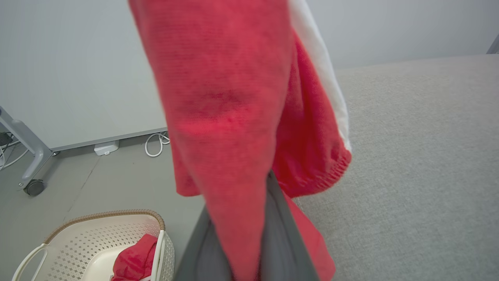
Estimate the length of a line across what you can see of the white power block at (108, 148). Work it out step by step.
True size ≈ 10.3 cm
Opposite edges: (94, 151), (118, 146)
Size in the image = sqrt((118 - 94)^2 + (151 - 146)^2) = 25 px
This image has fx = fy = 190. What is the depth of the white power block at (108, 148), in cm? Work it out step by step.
Distance = focal length * true size / size in the image = 190 * 10.3 / 25 = 78.3 cm
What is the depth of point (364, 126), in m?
0.287
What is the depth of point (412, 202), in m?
0.196
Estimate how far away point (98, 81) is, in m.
0.655
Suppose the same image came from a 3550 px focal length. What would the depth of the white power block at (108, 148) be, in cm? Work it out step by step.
Distance = focal length * true size / size in the image = 3550 * 10.3 / 25 = 1462.6 cm
